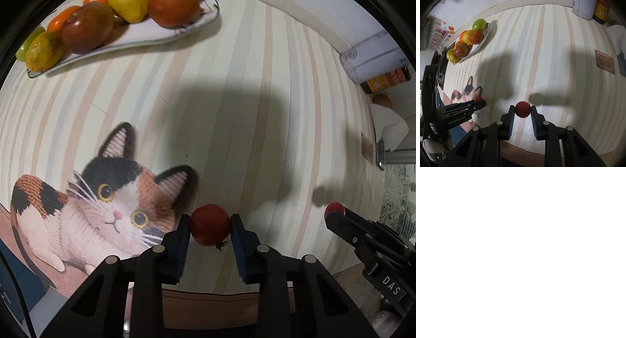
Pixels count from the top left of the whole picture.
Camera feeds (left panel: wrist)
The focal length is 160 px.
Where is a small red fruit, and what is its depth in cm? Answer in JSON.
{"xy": [209, 224], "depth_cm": 10.4}
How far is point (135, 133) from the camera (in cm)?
12.2
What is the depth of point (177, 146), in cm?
12.9
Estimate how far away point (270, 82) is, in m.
0.146
